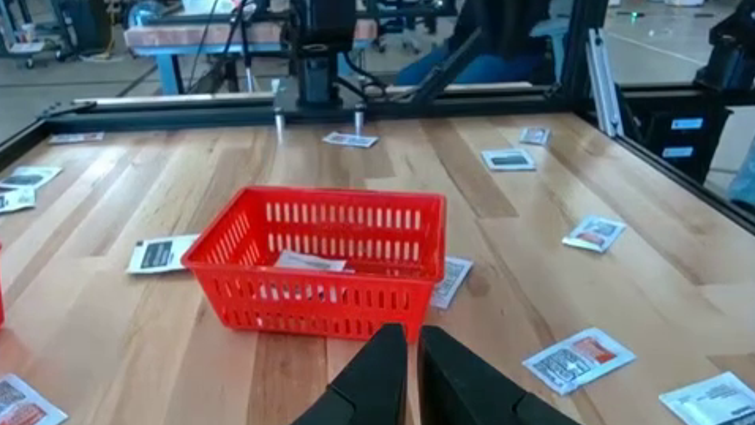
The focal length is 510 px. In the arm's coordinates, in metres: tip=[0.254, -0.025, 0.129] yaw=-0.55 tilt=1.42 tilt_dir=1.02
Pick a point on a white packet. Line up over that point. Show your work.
White packet: at (5, 409)
Spot straight below the gripper: below the picture
Offset right in the picture ≈ -0.216 m
Offset up in the picture ≈ 0.120 m
Picture right, in the arm's axes = (cos(yaw), sin(yaw)) = (cos(-0.55), sin(-0.55)) = (0.853, -0.523)
Picture up, in the arm's axes = (-sin(yaw), cos(yaw)) = (0.523, 0.853)
Move = offset right × picture right + offset up × picture up = -0.216 × (0.853, -0.523) + 0.120 × (0.523, 0.853) = (-0.121, 0.215) m
Goal = tip + move = (0.254, -0.025) + (-0.121, 0.215) = (0.133, 0.190) m
Distance to move = √((-0.121)² + 0.215²) = 0.247 m
Already lined up (within 0.02 m)? 0.247 ≥ 0.02, so no
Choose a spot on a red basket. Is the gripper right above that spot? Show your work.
Red basket: at (370, 228)
Spot straight below the gripper: below the picture
Offset right in the picture ≈ -0.013 m
Offset up in the picture ≈ 0.270 m
Picture right, in the arm's axes = (cos(yaw), sin(yaw)) = (cos(-0.55), sin(-0.55)) = (0.853, -0.523)
Picture up, in the arm's axes = (-sin(yaw), cos(yaw)) = (0.523, 0.853)
Move = offset right × picture right + offset up × picture up = -0.013 × (0.853, -0.523) + 0.270 × (0.523, 0.853) = (0.130, 0.237) m
Goal = tip + move = (0.254, -0.025) + (0.130, 0.237) = (0.384, 0.212) m
Distance to move = √(0.130² + 0.237²) = 0.270 m
Lined up (within 0.02 m)? 0.270 ≥ 0.02, so no
